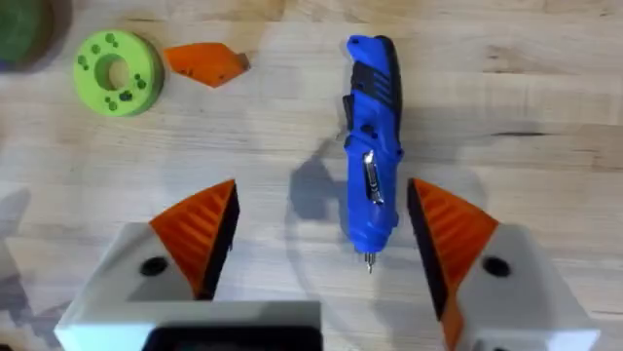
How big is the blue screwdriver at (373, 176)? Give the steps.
Actual span ~ 20.0 cm
Edge pixels: (370, 37), (376, 253)
Span in the image = sqrt((376 - 370)**2 + (253 - 37)**2) = 216 px
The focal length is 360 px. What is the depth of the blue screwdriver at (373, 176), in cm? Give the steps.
Distance from the camera = focal length * actual span / span in the image = 360 * 20.0 / 216 = 33.3 cm
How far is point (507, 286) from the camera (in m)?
0.11
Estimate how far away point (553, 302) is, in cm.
10.4
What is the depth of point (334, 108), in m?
0.37
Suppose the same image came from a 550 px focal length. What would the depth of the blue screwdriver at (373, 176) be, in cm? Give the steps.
Distance from the camera = focal length * actual span / span in the image = 550 * 20.0 / 216 = 50.9 cm
